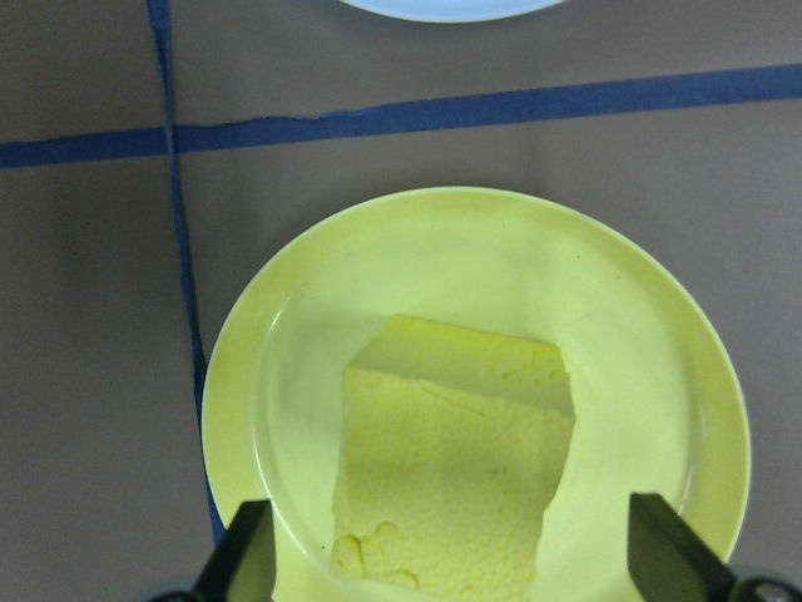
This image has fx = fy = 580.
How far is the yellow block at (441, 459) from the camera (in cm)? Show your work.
Actual size ≈ 6.9 cm
Endpoints: (342, 441), (558, 482)
Apparent size = √((558 − 342)² + (482 − 441)²) = 220 px
Depth = focal length × actual size / apparent size = 580 × 6.9 / 220 = 18.2 cm
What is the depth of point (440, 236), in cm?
20.1
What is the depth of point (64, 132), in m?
0.233
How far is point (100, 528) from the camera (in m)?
0.265
